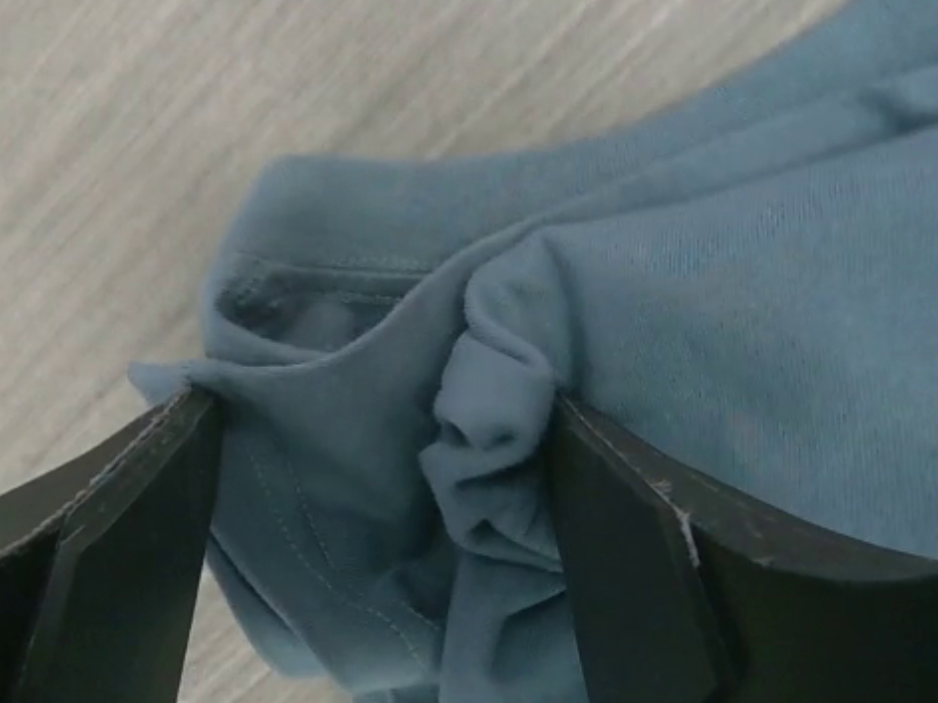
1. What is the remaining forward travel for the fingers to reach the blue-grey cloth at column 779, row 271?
1.4 centimetres
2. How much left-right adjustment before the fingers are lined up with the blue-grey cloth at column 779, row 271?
right: 7.3 centimetres
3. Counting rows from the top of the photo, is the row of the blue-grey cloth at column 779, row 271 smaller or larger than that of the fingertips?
smaller
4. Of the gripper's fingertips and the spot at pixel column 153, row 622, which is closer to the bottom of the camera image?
the spot at pixel column 153, row 622
